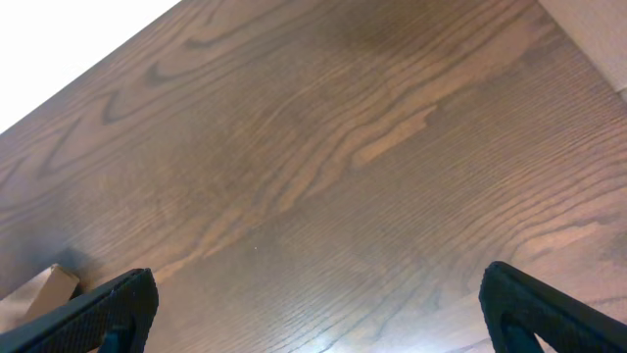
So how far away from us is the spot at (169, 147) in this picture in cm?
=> 44.4 cm
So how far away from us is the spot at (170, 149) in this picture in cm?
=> 44.4 cm
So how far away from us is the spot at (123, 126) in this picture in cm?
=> 46.6 cm
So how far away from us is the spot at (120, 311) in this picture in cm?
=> 6.8 cm
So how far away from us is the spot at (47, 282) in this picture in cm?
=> 41.1 cm
